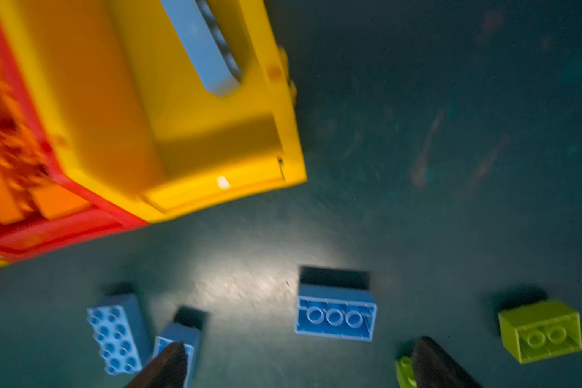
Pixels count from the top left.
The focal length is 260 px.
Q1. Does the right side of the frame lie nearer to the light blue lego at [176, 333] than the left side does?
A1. No.

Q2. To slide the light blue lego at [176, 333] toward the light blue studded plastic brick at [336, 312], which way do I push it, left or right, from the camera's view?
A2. Right.

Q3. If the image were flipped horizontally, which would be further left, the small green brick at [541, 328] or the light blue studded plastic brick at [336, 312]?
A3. The small green brick.

